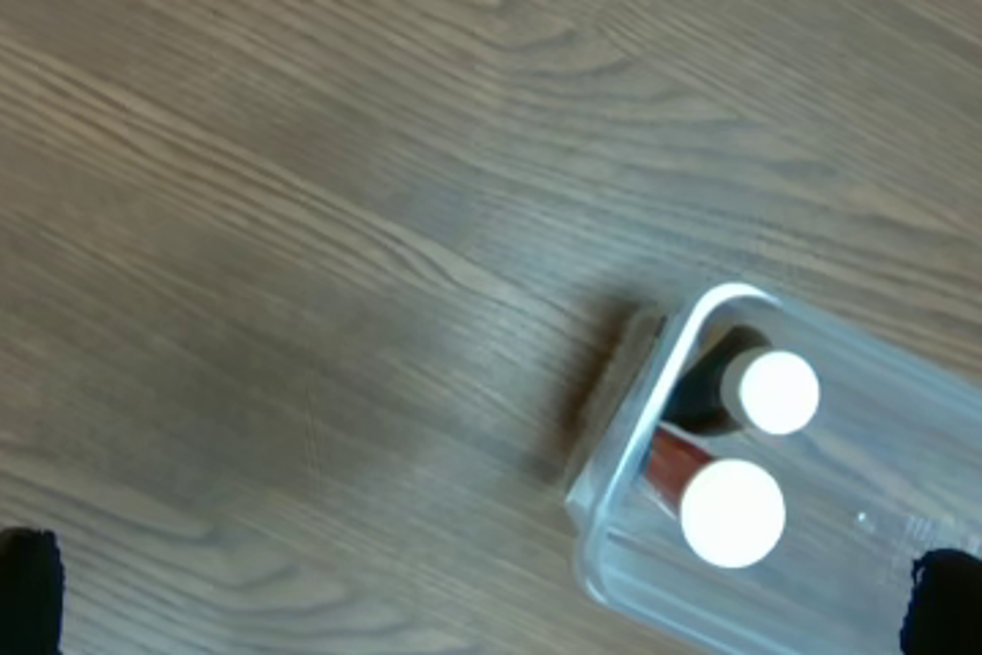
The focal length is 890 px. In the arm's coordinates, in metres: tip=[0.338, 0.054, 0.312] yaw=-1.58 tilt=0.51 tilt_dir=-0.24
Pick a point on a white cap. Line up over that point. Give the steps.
White cap: pixel (735, 503)
Going straight down, the gripper lands at: (390, 365)
Gap right in the picture ≈ 0.106 m
Gap up in the picture ≈ -0.033 m
Picture right, in the arm's axes = (cos(yaw), sin(yaw)) = (cos(-1.58), sin(-1.58)) = (-0.009, -1.000)
Picture up, in the arm's axes = (-sin(yaw), cos(yaw)) = (1.000, -0.009)
Move = gap right · picture right + gap up · picture up = 0.106 · (-0.009, -1.000) + (-0.033) · (1.000, -0.009) = (-0.034, -0.106) m
Target = tip + move = (0.338, 0.054) + (-0.034, -0.106) = (0.304, -0.052) m
Length of the move = √((-0.034)² + (-0.106)²) = 0.111 m
Lined up to begin with (within 0.02 m)? 0.111 ≥ 0.02, so no
